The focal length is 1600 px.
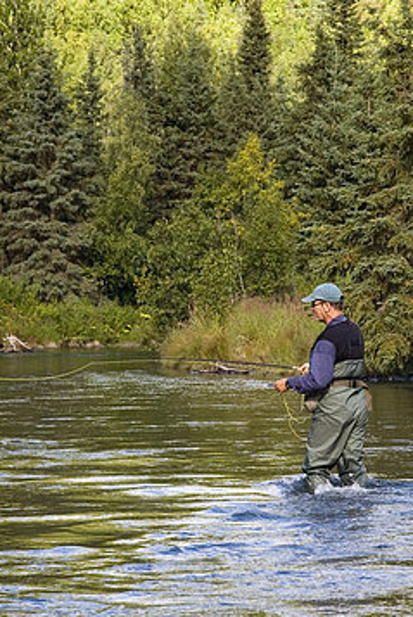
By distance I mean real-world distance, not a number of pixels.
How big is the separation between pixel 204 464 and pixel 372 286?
788 inches

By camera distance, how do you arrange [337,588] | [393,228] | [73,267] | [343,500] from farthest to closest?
[73,267], [393,228], [343,500], [337,588]

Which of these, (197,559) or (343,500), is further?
(343,500)

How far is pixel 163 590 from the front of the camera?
9.24 m

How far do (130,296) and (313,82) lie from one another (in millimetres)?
14544

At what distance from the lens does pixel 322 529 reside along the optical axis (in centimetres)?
1178

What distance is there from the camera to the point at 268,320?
39.9 meters

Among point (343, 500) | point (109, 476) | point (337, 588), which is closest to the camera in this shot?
point (337, 588)

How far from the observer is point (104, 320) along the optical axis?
7158 centimetres

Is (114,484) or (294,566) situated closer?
(294,566)

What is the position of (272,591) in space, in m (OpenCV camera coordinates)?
(0.38, 1.62, 9.10)

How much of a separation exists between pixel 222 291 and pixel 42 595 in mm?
37243

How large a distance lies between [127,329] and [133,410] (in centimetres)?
4488

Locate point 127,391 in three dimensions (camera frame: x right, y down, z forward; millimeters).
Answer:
(-1553, 1620, 31134)

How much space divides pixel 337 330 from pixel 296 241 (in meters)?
47.5

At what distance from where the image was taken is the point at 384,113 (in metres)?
36.2

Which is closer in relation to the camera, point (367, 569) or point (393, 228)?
point (367, 569)

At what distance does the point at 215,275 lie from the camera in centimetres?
4664

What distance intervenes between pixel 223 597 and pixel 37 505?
16.2ft

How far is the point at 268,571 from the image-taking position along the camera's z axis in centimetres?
986

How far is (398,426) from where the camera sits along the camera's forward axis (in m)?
22.5

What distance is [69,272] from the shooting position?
78.0 meters

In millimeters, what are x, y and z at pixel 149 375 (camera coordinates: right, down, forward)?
(-1329, 1570, 37165)
